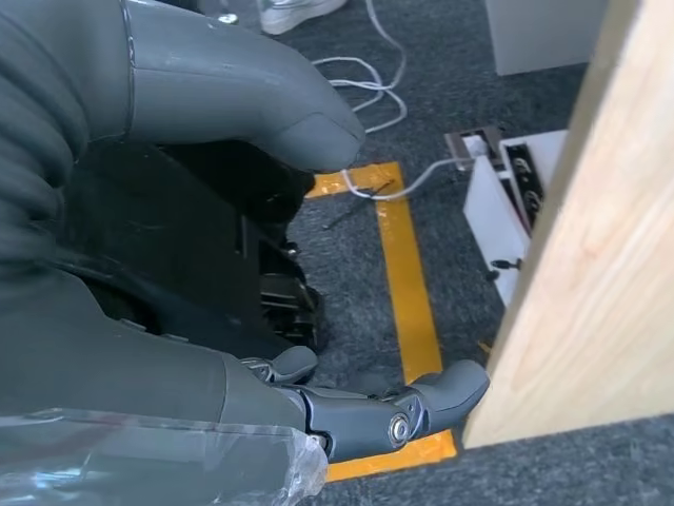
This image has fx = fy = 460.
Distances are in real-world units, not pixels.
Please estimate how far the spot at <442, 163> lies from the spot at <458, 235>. Approximately 0.155 m
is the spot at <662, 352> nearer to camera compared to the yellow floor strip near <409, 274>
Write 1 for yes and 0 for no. 1
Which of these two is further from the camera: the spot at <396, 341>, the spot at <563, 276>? The spot at <396, 341>
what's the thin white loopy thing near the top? it's a white cable lying on the floor.
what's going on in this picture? a grey robot hand is reaching out above a dark carpeted floor, with a pale wooden surface to the right and some cables and tape lower down.
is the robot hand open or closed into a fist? it's open, with its fingers spread apart.
